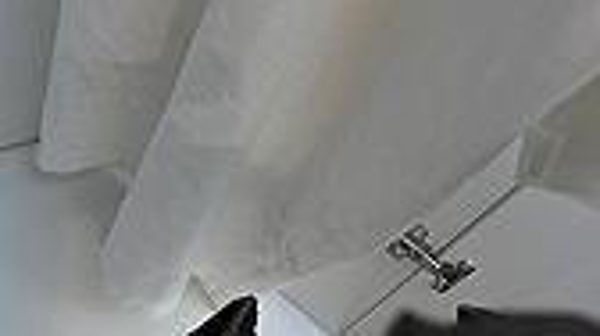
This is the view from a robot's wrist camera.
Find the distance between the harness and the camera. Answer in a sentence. I don't see the harness anywhere in the frame.
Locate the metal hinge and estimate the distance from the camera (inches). (430, 259), 14.5 in
